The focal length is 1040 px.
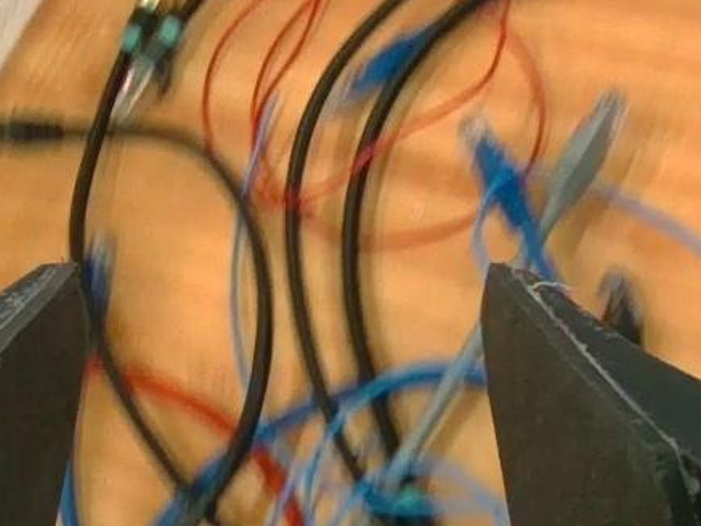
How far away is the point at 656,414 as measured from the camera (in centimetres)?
9.2

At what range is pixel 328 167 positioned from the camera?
15.63 inches

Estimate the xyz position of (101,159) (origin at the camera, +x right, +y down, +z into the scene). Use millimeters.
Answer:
(-104, -43, 423)

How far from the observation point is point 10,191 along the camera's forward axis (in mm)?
428

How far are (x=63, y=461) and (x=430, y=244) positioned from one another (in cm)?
25.4

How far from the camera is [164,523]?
1.179 feet

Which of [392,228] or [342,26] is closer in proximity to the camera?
[392,228]

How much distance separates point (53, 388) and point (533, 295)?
0.060 meters

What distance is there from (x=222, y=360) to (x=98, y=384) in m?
0.049

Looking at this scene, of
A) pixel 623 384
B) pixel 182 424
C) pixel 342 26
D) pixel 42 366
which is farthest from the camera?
pixel 342 26

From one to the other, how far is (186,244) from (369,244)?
0.237 ft

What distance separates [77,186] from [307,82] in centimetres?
10.1

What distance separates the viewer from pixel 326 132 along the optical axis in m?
0.402

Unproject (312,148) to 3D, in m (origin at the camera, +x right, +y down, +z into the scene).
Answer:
(-0.016, -0.045, 0.401)

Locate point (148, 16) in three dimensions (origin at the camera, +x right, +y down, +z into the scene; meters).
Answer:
(-0.086, -0.105, 0.429)

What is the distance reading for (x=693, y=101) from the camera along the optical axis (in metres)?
0.372

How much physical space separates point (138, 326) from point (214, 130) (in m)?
0.085

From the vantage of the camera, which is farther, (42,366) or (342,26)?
(342,26)

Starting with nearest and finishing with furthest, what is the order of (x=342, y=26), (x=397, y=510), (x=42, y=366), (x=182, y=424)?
(x=42, y=366) → (x=397, y=510) → (x=182, y=424) → (x=342, y=26)

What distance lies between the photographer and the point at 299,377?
37.1cm

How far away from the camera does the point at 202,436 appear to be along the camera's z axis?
371mm

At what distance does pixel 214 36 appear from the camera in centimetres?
43.1
